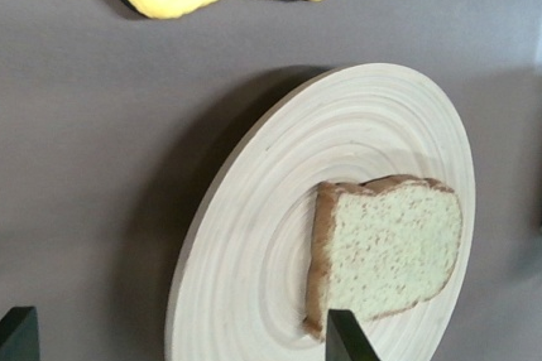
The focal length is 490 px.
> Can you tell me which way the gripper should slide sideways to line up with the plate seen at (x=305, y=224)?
right
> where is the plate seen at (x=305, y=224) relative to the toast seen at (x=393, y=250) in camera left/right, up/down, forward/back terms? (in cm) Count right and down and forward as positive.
-7.2, -2.4, -2.5
